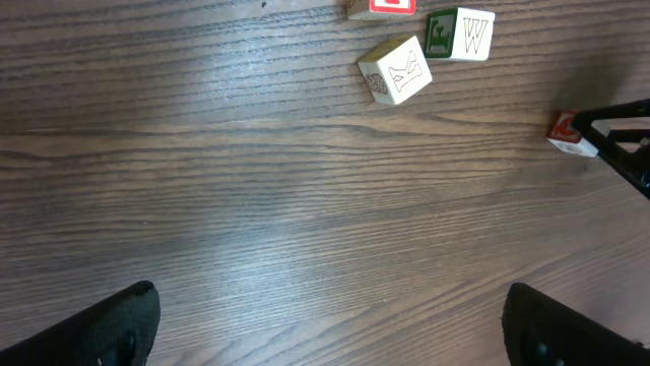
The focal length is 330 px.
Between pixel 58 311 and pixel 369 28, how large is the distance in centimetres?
26.0

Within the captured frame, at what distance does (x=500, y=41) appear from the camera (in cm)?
25.2

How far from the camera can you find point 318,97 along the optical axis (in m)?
0.214

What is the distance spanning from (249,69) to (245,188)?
74 mm

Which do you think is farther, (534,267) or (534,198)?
(534,267)

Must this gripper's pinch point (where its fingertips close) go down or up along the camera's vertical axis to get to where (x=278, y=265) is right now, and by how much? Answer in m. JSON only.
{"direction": "down", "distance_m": 0.026}

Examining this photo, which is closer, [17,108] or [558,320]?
[558,320]

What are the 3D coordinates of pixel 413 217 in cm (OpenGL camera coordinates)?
(7.3, -2.8, -27.5)

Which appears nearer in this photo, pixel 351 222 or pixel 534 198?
pixel 351 222

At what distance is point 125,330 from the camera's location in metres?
0.078

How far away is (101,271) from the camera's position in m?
0.198

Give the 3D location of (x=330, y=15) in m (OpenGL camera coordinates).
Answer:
(0.003, 0.103, -0.202)

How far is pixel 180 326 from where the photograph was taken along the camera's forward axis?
0.751 ft

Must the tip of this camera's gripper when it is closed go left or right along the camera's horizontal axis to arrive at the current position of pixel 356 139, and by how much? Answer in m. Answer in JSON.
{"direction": "right", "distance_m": 0.023}

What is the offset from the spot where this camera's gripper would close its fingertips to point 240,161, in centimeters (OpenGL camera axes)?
(-5.3, 4.8, -11.4)

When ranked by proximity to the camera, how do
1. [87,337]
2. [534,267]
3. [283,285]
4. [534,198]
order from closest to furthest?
[87,337]
[283,285]
[534,198]
[534,267]

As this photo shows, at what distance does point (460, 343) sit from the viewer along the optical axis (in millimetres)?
353

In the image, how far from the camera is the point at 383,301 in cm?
29.1

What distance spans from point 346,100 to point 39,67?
166 mm

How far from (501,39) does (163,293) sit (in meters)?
0.307

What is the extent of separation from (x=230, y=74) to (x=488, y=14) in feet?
0.540

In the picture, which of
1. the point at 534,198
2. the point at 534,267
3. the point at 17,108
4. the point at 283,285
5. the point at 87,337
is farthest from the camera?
the point at 534,267

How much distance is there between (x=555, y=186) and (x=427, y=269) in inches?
6.35

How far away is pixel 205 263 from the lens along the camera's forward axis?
0.726 ft

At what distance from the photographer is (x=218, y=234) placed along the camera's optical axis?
0.218m

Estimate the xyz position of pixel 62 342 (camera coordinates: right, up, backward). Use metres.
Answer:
(-0.050, -0.030, -0.062)

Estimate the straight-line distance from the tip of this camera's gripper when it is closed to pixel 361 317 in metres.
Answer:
0.212
